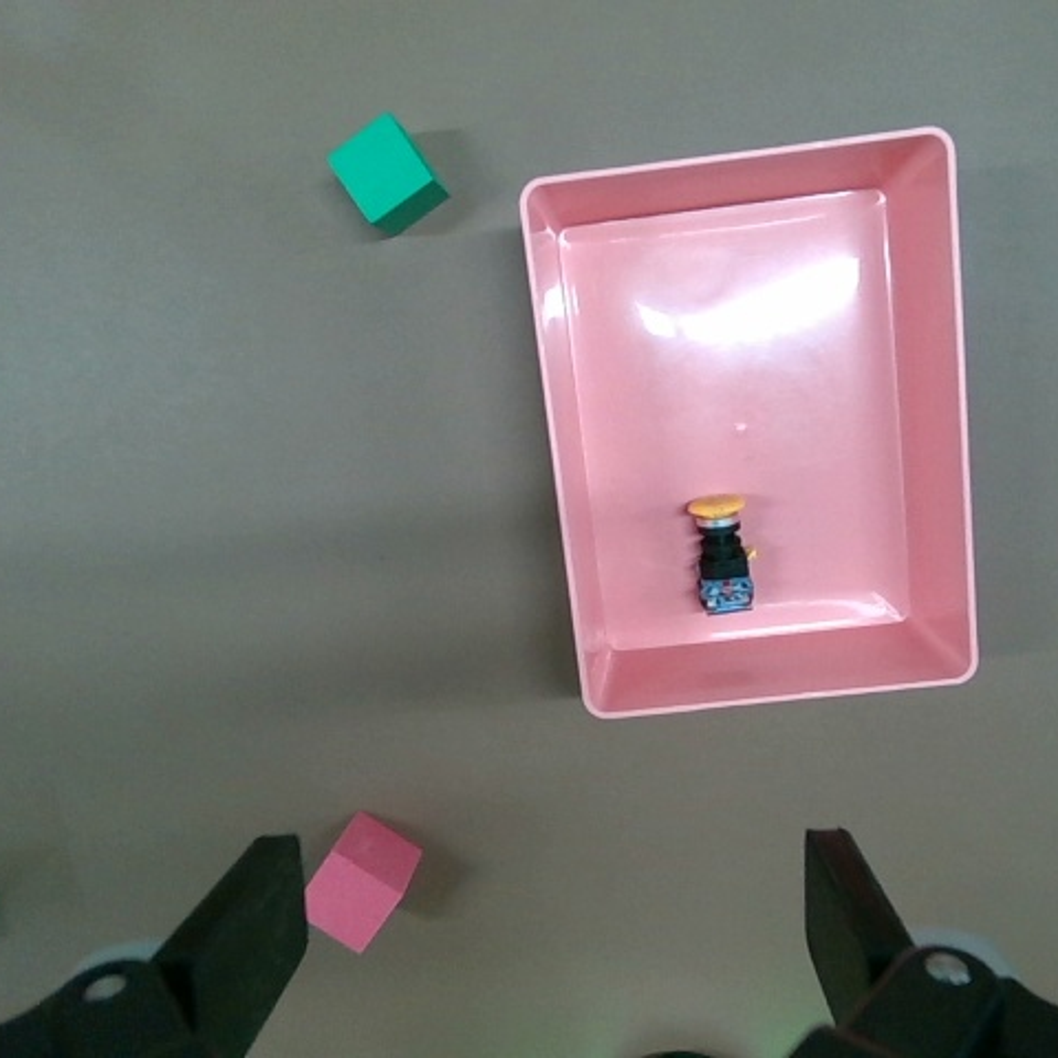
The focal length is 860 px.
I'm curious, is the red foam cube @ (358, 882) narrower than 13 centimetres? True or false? True
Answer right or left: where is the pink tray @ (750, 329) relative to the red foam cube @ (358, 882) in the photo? right
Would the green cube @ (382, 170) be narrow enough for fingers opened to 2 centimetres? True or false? False
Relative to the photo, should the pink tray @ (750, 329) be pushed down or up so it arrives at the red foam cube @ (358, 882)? down
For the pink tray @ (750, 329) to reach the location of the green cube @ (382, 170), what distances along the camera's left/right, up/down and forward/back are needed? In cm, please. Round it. left: 23, up: 8 and back: 6
